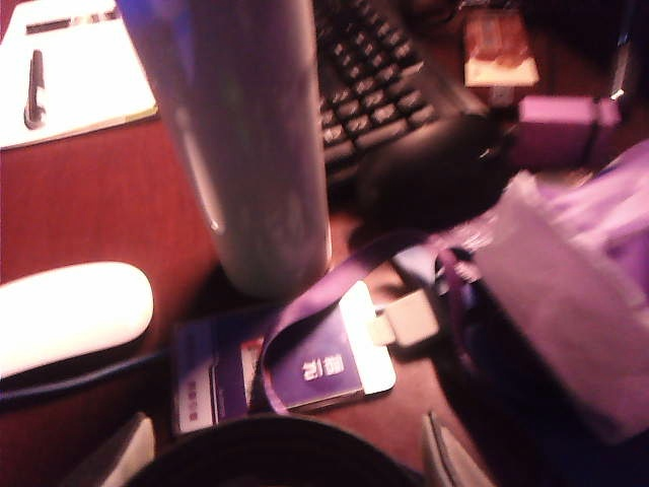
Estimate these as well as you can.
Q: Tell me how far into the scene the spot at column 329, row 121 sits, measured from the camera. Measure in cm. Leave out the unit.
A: 32.7
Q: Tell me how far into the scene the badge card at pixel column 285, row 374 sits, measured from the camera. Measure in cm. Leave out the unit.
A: 22.7
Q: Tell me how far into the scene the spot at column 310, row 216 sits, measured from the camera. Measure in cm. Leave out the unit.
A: 22.8
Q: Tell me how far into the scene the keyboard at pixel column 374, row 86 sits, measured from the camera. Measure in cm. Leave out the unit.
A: 34.0
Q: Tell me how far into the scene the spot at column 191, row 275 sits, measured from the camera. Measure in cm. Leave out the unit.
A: 27.8
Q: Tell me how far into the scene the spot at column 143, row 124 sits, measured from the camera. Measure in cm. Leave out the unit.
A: 38.6
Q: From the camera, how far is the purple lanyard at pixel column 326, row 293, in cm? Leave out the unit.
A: 25.0
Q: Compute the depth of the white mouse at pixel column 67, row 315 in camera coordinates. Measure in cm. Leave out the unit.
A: 24.8
